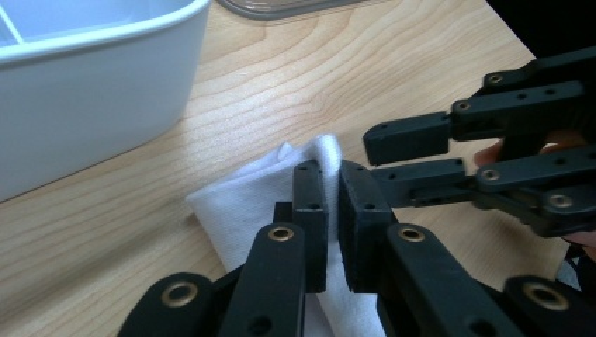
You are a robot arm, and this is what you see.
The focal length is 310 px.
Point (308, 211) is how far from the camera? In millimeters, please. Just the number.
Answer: 82
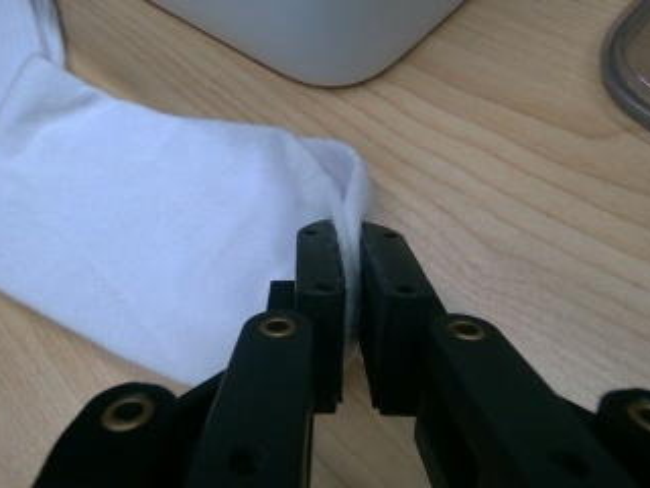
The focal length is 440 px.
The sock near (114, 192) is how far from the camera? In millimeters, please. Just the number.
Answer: 146
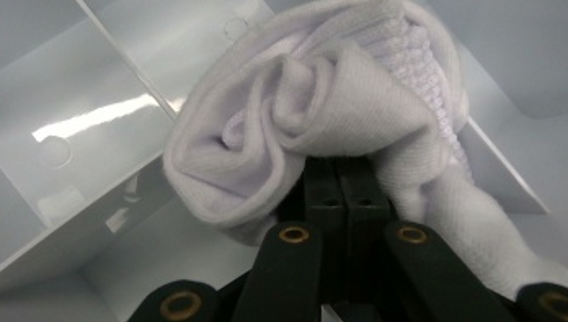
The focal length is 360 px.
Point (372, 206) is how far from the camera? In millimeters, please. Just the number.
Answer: 78
